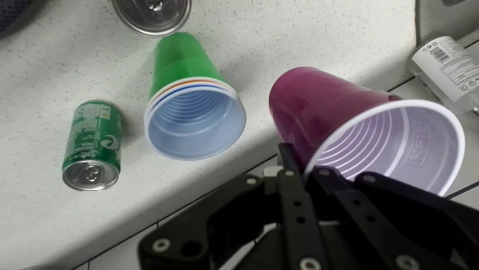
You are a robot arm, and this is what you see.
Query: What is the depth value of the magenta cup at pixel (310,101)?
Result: 157 mm
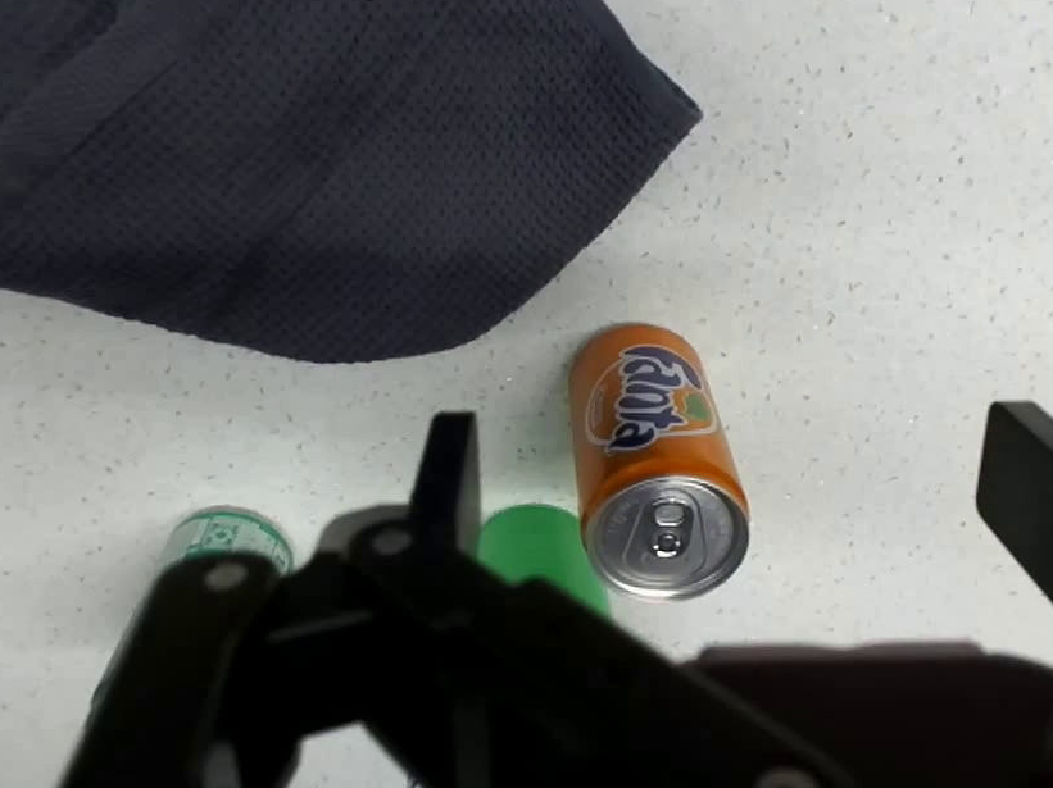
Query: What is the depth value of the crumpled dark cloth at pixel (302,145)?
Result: 299 mm
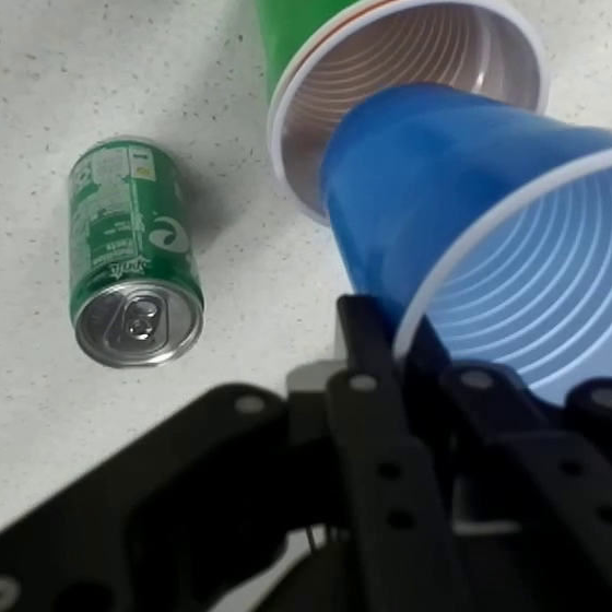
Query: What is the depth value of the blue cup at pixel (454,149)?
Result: 166 mm
